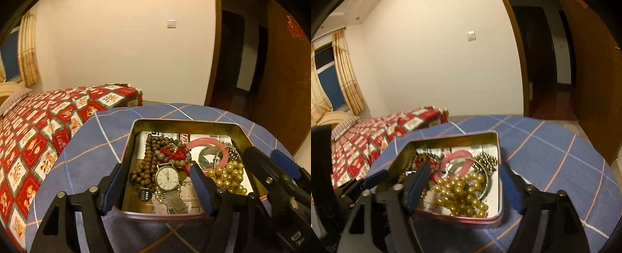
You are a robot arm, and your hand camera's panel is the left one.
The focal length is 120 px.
Input: What's the spatial distance between the round table seen at (93, 147) and the open pink tin seen at (186, 122)?
Output: approximately 0.170 m
Input: When you look at this picture and think about how far things are from the camera, which would you say is nearer, the spot at pixel (186, 214) or the spot at pixel (80, 183)?
Output: the spot at pixel (186, 214)
Input: What depth would a depth sensor at the camera report for the silver watch seen at (167, 177)?
Output: approximately 0.138 m
